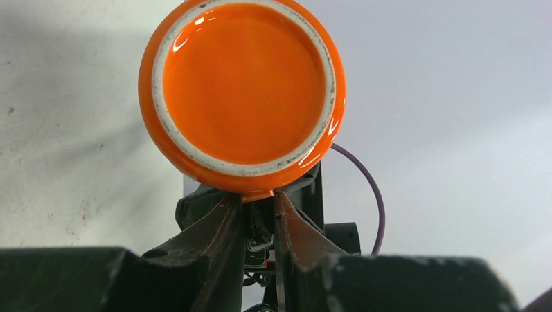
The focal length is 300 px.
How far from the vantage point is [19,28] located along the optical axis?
20.2 centimetres

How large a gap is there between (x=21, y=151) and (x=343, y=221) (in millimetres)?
561

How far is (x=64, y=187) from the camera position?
0.26 metres

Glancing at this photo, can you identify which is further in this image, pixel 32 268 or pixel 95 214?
pixel 95 214

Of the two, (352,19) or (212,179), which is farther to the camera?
(352,19)

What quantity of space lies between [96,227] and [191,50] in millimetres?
278

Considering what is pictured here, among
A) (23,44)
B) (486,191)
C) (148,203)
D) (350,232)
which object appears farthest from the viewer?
(486,191)

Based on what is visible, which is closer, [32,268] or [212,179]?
[32,268]

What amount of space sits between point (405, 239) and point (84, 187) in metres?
0.64

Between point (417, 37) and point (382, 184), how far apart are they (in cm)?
27.9

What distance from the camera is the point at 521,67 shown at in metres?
0.53

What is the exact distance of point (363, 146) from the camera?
58.1 centimetres

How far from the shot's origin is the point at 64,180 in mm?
262

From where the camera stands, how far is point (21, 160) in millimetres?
215

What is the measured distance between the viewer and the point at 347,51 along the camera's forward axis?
521 millimetres

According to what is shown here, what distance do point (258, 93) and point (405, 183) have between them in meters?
0.57

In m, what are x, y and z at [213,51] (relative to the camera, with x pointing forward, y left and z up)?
(0.127, 0.026, 0.044)

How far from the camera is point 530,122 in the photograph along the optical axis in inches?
22.68

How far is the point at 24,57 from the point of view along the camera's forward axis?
0.21 meters

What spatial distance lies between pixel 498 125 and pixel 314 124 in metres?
0.61

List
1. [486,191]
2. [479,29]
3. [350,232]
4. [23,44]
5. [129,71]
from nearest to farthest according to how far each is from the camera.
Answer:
[23,44]
[350,232]
[129,71]
[479,29]
[486,191]

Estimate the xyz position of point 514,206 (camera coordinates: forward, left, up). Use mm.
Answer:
(646, -512, -109)

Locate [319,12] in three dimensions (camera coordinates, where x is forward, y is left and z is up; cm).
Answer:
(50.1, -7.2, 23.8)
